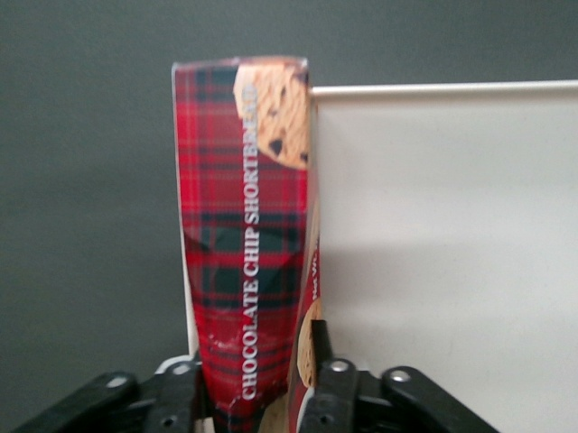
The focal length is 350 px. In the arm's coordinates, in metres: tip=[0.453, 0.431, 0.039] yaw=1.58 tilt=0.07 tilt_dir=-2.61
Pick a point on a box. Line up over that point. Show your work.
Box: at (245, 253)
Where the gripper would land: (265, 333)
Error right in the picture: about 0.001 m
Error up in the picture: about 0.049 m
Picture right, in the arm's axes = (cos(yaw), sin(yaw)) = (cos(1.58), sin(1.58)) = (-0.009, 1.000)
Picture up, in the arm's axes = (-sin(yaw), cos(yaw)) = (-1.000, -0.009)
Move = error right * picture right + error up * picture up = 0.001 * (-0.009, 1.000) + 0.049 * (-1.000, -0.009) = (-0.049, 0.001) m
Target = tip + move = (0.453, 0.431) + (-0.049, 0.001) = (0.404, 0.432) m
Distance to move = sqrt((-0.049)^2 + 0.001^2) = 0.049 m
Lined up to begin with (within 0.02 m)? 0.049 >= 0.02, so no
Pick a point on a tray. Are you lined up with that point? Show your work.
Tray: at (442, 244)
Where the gripper would land: (265, 333)
Error right in the picture: about 0.093 m
Error up in the picture: about 0.035 m
Picture right, in the arm's axes = (cos(yaw), sin(yaw)) = (cos(1.58), sin(1.58)) = (-0.009, 1.000)
Picture up, in the arm's axes = (-sin(yaw), cos(yaw)) = (-1.000, -0.009)
Move = error right * picture right + error up * picture up = 0.093 * (-0.009, 1.000) + 0.035 * (-1.000, -0.009) = (-0.036, 0.093) m
Target = tip + move = (0.453, 0.431) + (-0.036, 0.093) = (0.417, 0.524) m
Distance to move = sqrt((-0.036)^2 + 0.093^2) = 0.100 m
Lined up (within 0.02 m)? 0.100 >= 0.02, so no
